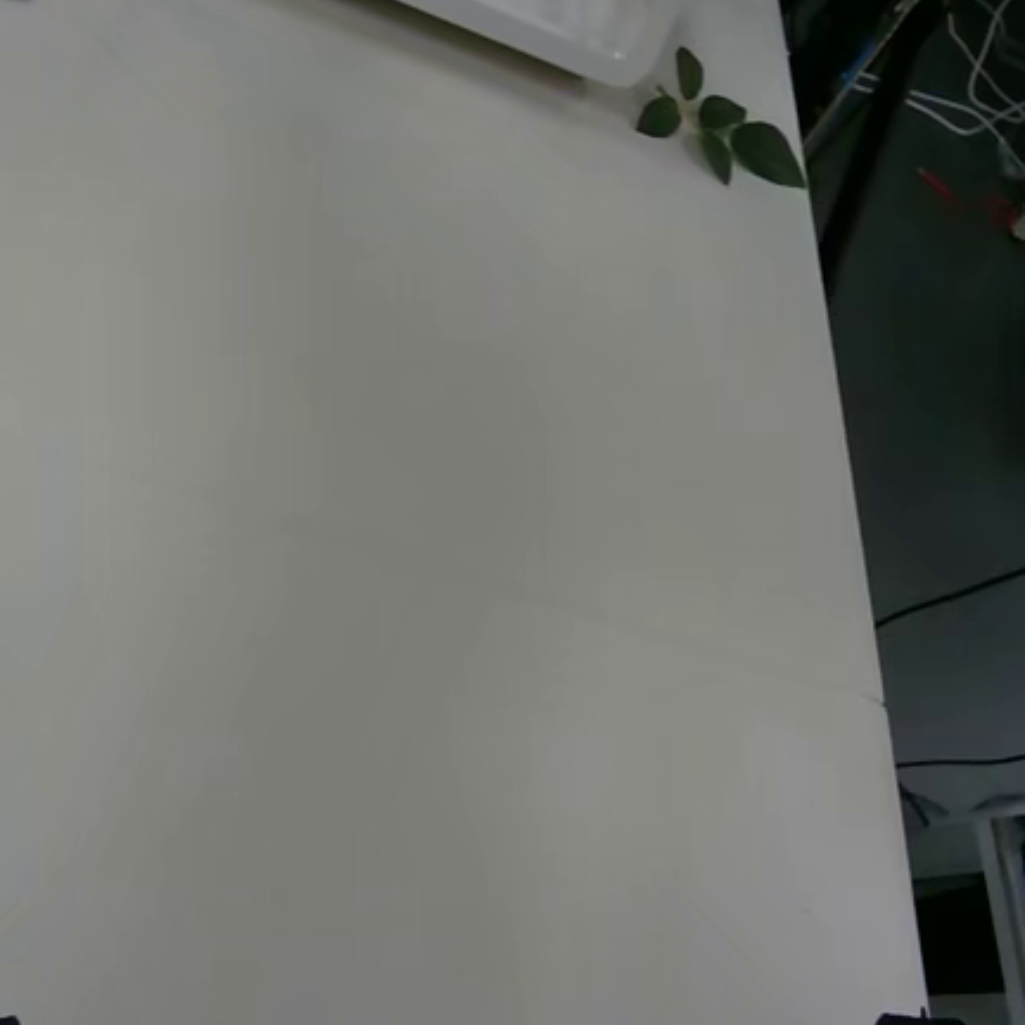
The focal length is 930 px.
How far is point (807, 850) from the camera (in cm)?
42.8
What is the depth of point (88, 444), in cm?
41.1
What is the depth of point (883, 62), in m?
1.030
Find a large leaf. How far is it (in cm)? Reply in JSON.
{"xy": [762, 148], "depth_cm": 73.3}
